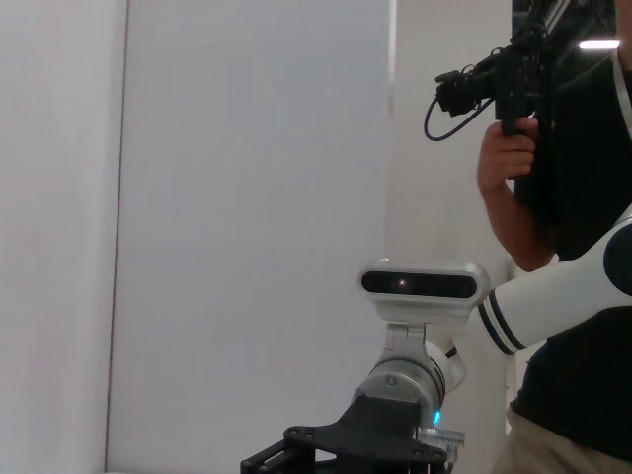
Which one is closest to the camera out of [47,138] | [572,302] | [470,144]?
[572,302]

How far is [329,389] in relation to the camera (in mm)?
797

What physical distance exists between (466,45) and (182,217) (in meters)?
0.983

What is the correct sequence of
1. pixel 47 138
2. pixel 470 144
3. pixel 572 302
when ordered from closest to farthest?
pixel 572 302, pixel 47 138, pixel 470 144

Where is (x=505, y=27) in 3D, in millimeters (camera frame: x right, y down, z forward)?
(478, -520, 1486)

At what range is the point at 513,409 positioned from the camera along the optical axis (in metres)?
0.884

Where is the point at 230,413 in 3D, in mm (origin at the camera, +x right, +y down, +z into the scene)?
(-107, 237, 822)

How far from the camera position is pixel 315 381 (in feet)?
2.626

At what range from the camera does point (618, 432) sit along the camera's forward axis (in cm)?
76.8

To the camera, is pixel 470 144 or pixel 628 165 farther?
pixel 470 144

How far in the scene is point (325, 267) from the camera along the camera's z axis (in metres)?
0.799

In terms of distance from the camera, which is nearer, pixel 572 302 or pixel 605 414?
pixel 572 302

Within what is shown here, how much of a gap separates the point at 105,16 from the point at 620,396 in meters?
0.837

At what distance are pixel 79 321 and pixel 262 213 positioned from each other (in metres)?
0.272

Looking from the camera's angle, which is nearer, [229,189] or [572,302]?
[572,302]

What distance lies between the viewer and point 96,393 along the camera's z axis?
81.7 cm

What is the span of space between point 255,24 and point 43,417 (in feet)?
1.844

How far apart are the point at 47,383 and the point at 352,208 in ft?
1.398

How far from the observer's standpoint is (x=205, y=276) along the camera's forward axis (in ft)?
2.727

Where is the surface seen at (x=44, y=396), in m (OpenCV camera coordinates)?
(-0.307, 0.183, 0.707)

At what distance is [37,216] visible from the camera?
2.258 feet

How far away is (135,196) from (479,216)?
90.8 cm

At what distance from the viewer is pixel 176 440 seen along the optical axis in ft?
2.742
